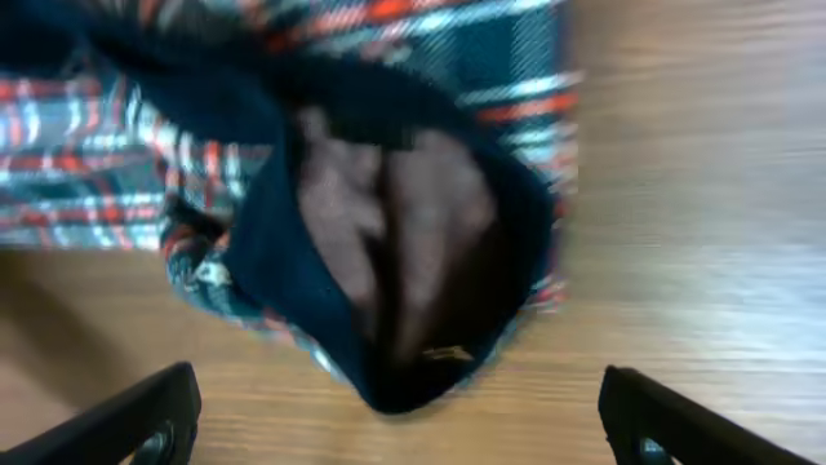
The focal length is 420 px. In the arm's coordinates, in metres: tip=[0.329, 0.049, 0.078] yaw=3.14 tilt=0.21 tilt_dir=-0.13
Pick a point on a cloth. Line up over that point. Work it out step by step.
Cloth: at (386, 246)
Where the gripper would land: (452, 238)
Error right in the image ~ -0.027 m
Error up in the image ~ -0.005 m
Image right, in the arm's axes = (cos(yaw), sin(yaw)) = (cos(3.14), sin(3.14)) = (-1.000, 0.002)
Image up, in the arm's axes = (-sin(yaw), cos(yaw)) = (-0.002, -1.000)
Move = error right * image right + error up * image up = -0.027 * (-1.000, 0.002) + (-0.005) * (-0.002, -1.000) = (0.027, 0.005) m
Target = tip + move = (0.329, 0.049) + (0.027, 0.005) = (0.356, 0.054) m
Length of the move = sqrt(0.027**2 + 0.005**2) = 0.027 m
Already lined up (within 0.02 m)? 0.027 >= 0.02, so no
